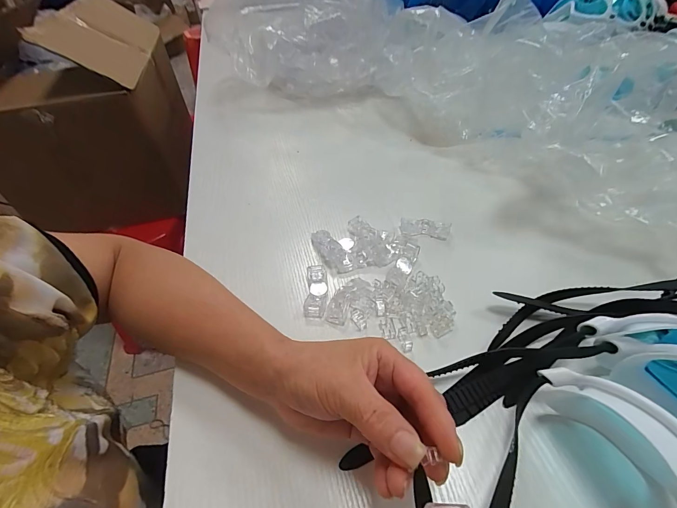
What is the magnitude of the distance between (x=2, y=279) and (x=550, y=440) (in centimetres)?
35.1

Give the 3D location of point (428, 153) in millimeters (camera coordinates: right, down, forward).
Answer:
(128, -144, 498)

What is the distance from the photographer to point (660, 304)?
0.791 ft

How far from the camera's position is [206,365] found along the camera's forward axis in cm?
26.2

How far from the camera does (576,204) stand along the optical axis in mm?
391

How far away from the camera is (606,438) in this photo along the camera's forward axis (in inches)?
9.04

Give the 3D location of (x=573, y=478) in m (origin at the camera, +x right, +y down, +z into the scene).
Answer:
(0.147, 0.140, 0.218)

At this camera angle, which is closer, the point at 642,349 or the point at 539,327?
the point at 642,349

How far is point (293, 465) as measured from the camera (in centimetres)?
23.0

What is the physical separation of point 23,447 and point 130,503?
0.085m

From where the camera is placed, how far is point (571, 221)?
0.381 meters

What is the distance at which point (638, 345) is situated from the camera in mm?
235

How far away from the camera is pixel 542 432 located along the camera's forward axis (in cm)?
23.6

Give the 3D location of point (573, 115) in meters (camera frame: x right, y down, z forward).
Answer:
(0.198, -0.117, 0.295)

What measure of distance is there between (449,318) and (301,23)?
754 millimetres

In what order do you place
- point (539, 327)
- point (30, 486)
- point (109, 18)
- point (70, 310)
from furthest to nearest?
point (109, 18)
point (539, 327)
point (70, 310)
point (30, 486)

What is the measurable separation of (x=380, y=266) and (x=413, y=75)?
323mm

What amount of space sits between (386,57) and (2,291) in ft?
1.922

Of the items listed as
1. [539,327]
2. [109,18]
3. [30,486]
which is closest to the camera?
[30,486]

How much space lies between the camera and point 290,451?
23.5cm

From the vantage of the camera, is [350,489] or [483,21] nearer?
[350,489]

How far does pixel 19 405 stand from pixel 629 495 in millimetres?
361
